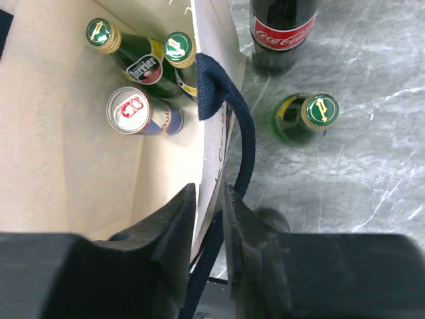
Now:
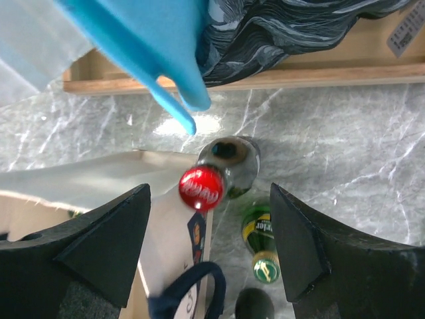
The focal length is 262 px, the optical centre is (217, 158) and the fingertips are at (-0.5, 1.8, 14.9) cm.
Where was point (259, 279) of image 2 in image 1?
[312, 118]
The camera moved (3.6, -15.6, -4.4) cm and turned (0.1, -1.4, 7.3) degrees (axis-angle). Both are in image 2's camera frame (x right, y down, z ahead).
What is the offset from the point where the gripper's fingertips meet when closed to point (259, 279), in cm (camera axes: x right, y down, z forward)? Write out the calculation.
Same point in image 1: (312, 118)
Lens distortion: small
Corrected for the turn = (312, 118) rotated by (-0.1, 1.4, -7.3) degrees = (313, 106)
Parallax in y = 106 - 279 = -173 px
Pixels from centre = 106 - 158 = -52 px
Depth = (focal length * move down - pixels from centre * move ahead) / parallax = (262 * (-15.6) - (-52) * (-4.4)) / (-173) = (-4087.2 - 228.8) / (-173) = -4316 / (-173) = 24.9 cm
Right of the camera: about 4.0 cm
Down from the camera: about 11.7 cm
From the fingertips = (right, down, depth) - fingertips = (4.0, 11.7, 24.9) - (-0.5, 1.8, 14.9) = (4.5, 9.9, 10.0) cm
Between the fingers? no
